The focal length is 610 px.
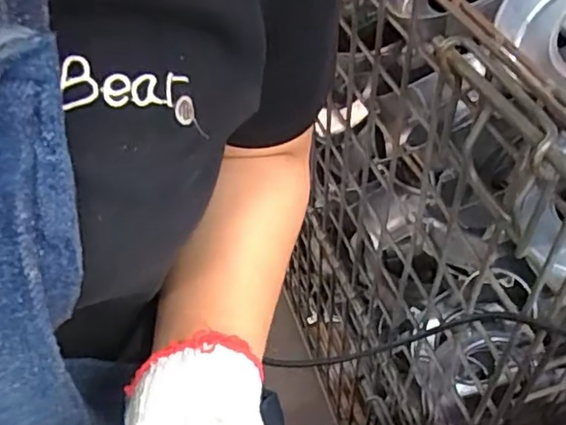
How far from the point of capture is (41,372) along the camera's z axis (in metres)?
0.21

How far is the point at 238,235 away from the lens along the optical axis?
0.31m

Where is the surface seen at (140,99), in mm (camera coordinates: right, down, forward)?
(-44, -35, 210)

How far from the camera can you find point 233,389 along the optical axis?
0.779 ft

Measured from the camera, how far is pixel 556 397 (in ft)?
1.55

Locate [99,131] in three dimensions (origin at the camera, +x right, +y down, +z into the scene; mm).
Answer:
(-55, -24, 205)

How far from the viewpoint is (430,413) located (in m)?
0.59

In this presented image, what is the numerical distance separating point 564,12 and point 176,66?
29.7 centimetres

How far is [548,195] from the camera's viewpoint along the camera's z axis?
33.5 cm

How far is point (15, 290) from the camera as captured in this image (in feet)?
0.66

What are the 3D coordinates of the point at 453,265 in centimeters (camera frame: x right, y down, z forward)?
(15.3, 4.8, 51.7)

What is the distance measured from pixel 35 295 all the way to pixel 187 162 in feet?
0.22

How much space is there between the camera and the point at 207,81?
0.742ft

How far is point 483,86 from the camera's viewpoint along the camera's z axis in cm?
36.2

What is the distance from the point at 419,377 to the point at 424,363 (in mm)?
15
